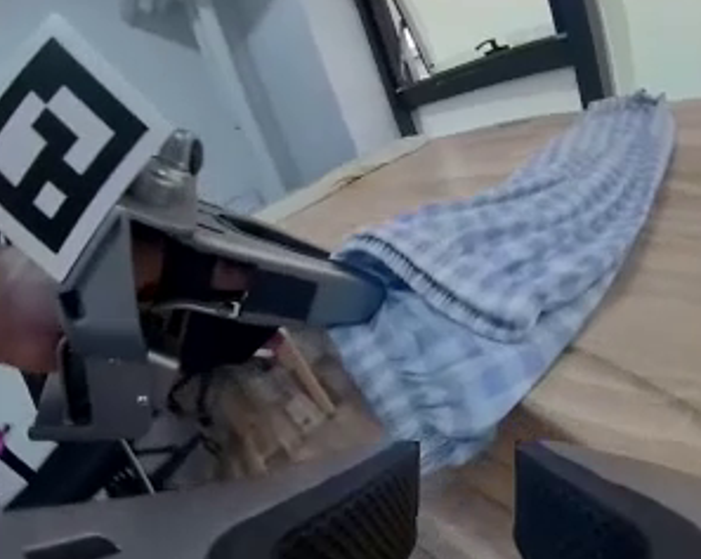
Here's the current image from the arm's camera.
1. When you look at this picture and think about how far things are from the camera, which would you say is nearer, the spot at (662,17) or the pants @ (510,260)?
The pants @ (510,260)
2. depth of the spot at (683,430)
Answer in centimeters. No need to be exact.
8cm
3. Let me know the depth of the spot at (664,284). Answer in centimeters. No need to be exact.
14cm
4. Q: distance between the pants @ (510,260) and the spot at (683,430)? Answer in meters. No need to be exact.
0.12m
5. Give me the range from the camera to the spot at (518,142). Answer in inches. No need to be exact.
22in
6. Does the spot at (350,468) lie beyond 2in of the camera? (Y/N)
Y
